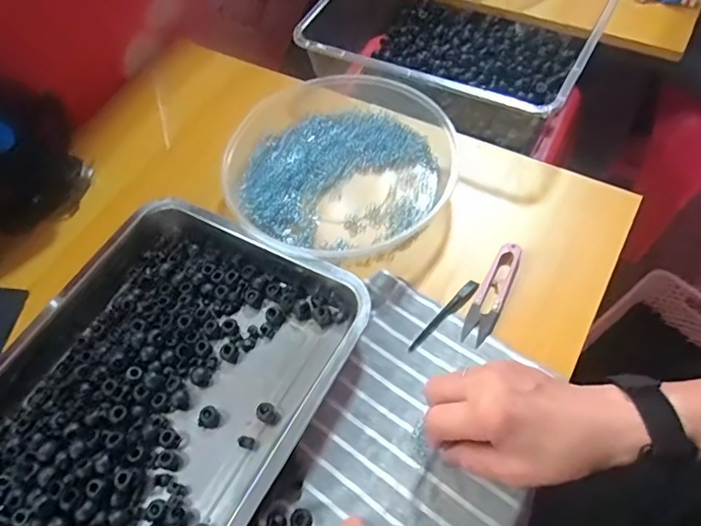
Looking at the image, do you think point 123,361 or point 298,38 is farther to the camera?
point 298,38

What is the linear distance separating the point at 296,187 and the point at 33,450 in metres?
0.317

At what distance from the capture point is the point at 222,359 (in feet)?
1.487

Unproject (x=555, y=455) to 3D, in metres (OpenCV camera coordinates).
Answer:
(0.128, 0.121, 0.336)

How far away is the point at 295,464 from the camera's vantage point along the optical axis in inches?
16.00

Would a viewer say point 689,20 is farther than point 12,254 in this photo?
Yes

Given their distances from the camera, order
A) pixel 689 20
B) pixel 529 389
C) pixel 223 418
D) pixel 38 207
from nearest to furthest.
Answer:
pixel 529 389 < pixel 223 418 < pixel 38 207 < pixel 689 20

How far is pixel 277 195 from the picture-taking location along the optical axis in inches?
20.79

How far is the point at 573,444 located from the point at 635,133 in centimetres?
80.6

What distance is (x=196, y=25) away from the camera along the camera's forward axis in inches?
27.59

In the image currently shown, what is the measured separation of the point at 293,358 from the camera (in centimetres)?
45.2

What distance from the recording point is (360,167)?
54.6 centimetres

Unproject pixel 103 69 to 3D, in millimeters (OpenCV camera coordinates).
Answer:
(-286, -224, 610)

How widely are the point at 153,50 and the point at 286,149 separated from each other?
0.245 meters

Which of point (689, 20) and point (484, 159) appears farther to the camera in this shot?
point (689, 20)

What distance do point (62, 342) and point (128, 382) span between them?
10.4 centimetres

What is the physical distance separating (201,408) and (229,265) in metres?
0.130

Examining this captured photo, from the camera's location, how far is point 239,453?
16.27 inches

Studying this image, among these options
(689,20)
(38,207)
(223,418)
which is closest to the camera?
(223,418)

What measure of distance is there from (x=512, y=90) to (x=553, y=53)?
0.322ft

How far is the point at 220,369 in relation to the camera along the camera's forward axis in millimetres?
450

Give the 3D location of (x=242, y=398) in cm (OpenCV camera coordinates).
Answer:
(-8.9, 11.1, 43.6)

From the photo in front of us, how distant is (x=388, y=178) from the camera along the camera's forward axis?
539 mm
